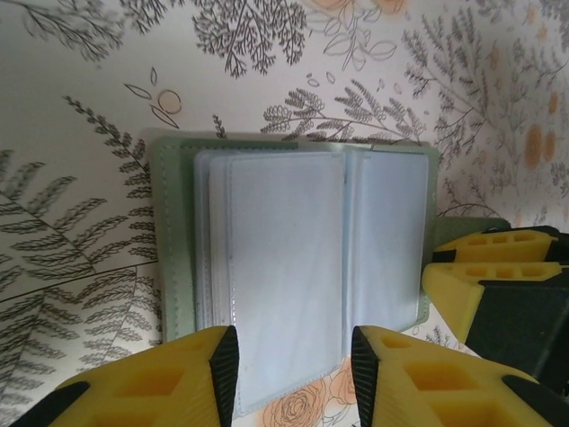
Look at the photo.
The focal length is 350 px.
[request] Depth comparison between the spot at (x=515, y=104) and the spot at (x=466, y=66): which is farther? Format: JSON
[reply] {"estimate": "spot at (x=515, y=104)"}
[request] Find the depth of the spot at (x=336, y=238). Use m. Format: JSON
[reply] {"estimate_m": 0.15}
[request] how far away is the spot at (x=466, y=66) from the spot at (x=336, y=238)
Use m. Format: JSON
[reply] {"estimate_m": 0.15}
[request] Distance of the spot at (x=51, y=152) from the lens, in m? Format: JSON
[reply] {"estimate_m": 0.09}
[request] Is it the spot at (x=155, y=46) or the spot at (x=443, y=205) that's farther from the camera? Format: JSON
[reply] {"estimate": "spot at (x=443, y=205)"}
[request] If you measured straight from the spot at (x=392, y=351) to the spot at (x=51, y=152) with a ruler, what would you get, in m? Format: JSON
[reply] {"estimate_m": 0.10}
